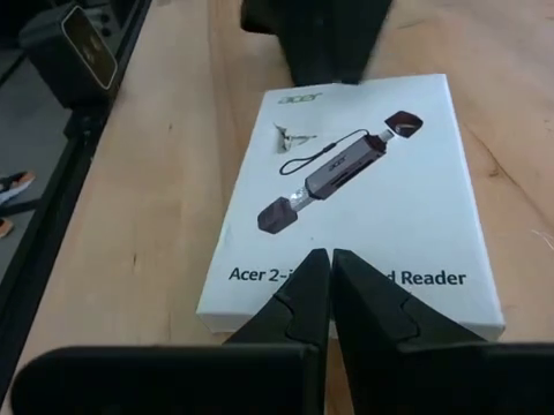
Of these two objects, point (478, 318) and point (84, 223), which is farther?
point (84, 223)

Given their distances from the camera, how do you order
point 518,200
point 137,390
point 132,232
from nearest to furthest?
1. point 137,390
2. point 518,200
3. point 132,232

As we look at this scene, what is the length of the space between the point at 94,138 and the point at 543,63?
184 mm

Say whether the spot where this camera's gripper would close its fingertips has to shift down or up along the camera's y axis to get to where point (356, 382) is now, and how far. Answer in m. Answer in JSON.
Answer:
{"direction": "down", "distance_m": 0.020}

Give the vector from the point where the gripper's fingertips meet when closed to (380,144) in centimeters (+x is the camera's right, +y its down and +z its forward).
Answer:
(1.3, -3.7, 0.3)

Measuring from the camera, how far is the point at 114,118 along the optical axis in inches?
6.60

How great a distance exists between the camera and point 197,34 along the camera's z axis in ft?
0.689

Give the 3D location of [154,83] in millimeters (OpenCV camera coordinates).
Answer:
(-58, -59, 181)

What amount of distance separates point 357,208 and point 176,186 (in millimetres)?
63

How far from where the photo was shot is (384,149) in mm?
109

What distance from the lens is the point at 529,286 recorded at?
0.269ft

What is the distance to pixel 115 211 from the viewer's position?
126 mm

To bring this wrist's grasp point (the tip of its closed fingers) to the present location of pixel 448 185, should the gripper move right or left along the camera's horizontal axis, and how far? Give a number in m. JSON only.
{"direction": "right", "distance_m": 0.027}

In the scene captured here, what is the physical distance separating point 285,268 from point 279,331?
3.0 cm

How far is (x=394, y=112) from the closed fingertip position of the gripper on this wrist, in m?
0.053

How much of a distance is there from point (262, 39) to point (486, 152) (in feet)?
0.429

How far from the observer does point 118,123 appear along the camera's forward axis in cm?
16.3

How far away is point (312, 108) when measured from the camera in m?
0.127

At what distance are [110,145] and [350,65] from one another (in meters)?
0.103

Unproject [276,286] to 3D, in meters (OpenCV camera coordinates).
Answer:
(0.000, 0.019, 0.090)

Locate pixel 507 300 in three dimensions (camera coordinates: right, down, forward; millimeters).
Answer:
(52, 21, 82)

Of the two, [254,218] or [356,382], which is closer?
[356,382]

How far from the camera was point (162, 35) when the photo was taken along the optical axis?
0.217 m

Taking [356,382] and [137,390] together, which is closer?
[137,390]

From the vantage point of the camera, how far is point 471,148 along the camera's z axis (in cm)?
11.3

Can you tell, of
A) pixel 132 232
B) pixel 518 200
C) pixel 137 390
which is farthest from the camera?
pixel 132 232

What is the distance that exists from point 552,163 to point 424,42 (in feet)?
0.279
